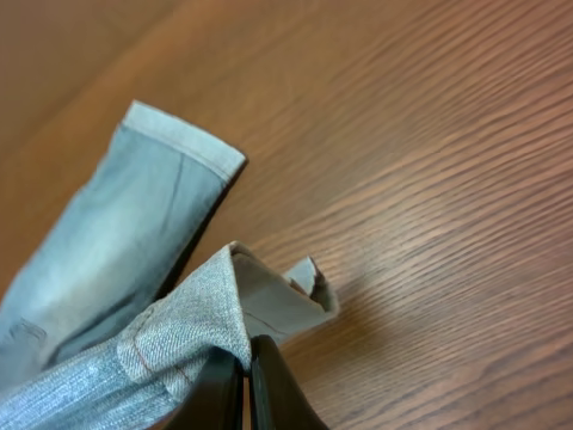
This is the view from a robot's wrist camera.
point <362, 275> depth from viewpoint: 33 cm.
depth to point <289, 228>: 37 cm.
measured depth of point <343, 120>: 38 cm.
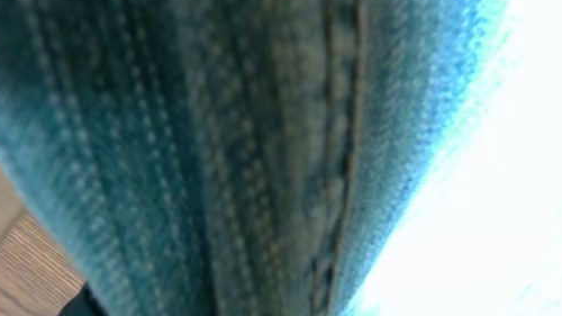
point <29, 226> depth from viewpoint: 33 cm.
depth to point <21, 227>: 33 cm.
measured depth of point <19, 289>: 32 cm.
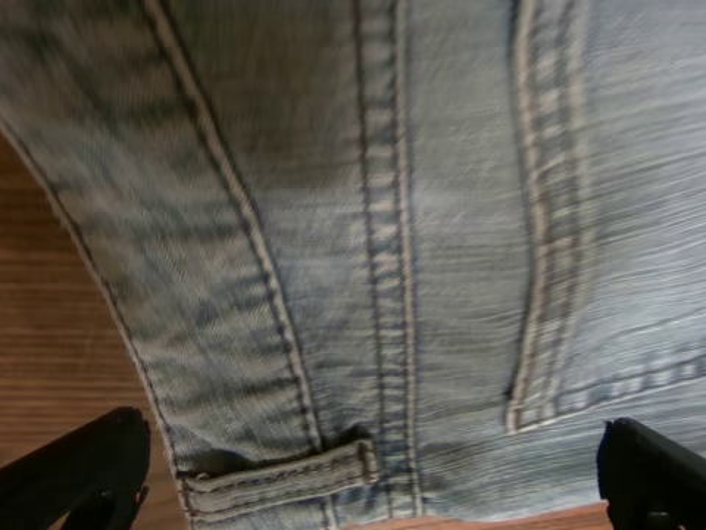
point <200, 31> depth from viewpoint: 9 cm.
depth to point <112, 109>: 10 cm.
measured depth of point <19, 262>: 11 cm.
